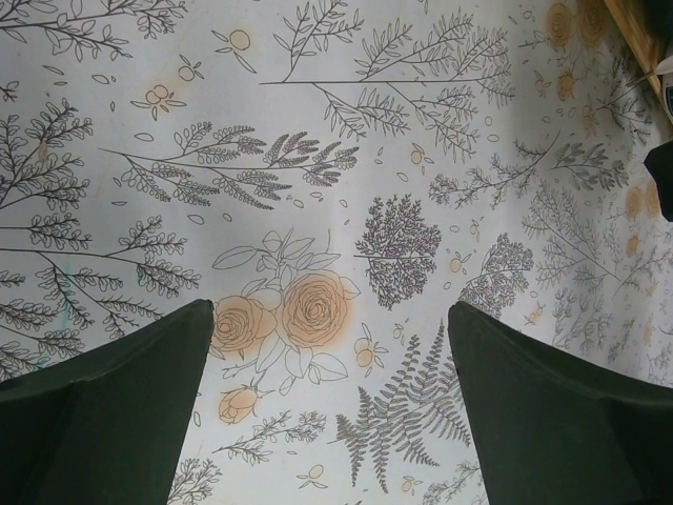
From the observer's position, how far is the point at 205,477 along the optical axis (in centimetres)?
18.9

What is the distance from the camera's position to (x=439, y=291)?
24.9 centimetres

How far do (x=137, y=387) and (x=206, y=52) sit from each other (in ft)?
0.439

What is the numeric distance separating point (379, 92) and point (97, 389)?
0.183 m

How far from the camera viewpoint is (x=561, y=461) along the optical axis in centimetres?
7.5

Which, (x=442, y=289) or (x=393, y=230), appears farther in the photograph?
(x=442, y=289)

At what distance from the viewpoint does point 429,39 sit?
0.720 ft

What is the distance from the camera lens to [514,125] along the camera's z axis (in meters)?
0.263

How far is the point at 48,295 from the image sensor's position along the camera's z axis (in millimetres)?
148

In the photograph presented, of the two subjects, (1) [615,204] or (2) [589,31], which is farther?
(1) [615,204]

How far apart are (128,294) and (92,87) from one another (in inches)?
3.06

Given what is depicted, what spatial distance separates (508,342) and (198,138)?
13.8cm

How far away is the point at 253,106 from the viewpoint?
0.579 feet

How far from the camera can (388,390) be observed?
0.239m

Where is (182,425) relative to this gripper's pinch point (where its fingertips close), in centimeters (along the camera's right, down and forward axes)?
(-4.2, 3.1, -3.0)

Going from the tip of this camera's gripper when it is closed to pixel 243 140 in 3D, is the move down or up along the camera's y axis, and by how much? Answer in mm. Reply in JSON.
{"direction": "up", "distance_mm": 69}

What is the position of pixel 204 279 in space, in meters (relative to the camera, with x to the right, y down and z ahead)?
(-0.058, 0.009, 0.176)

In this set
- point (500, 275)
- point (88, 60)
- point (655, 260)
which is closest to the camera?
point (88, 60)

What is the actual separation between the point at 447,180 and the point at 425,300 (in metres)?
0.072

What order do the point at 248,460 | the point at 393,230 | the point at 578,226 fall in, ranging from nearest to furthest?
the point at 248,460 → the point at 393,230 → the point at 578,226

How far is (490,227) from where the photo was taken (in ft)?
0.869

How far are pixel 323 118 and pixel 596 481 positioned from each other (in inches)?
6.75

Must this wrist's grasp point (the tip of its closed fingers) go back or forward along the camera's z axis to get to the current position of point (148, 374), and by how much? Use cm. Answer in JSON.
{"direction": "back", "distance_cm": 5.1}

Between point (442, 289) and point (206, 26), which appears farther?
point (442, 289)

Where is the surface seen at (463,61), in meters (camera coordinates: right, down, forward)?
(0.071, -0.113, 0.233)

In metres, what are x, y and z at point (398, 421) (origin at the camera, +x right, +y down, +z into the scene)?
(0.036, 0.099, 0.247)

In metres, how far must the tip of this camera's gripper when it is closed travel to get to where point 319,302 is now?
0.058
